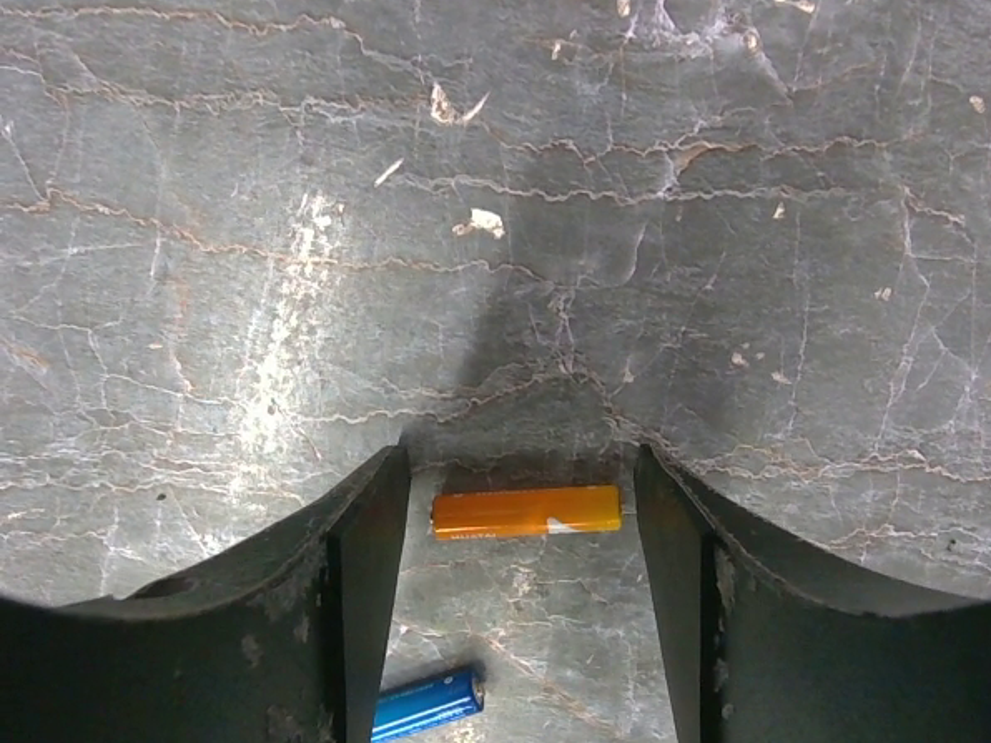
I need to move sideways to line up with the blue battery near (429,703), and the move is 0.9 in left.
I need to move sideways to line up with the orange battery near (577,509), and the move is 0.5 in right.
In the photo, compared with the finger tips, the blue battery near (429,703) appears lower.
